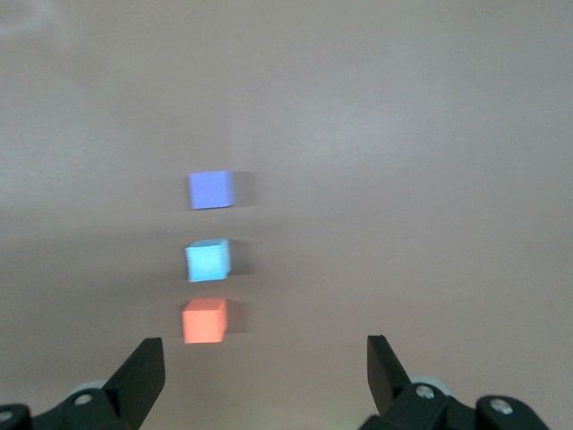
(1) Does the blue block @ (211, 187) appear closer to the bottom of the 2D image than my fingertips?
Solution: No.
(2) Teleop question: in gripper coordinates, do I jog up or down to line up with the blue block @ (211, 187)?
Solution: Up.
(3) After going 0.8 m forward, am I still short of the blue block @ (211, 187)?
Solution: No.
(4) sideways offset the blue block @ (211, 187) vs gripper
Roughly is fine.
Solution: Left by 0.11 m.
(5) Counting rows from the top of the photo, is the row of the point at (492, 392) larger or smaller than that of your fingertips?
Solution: Larger.
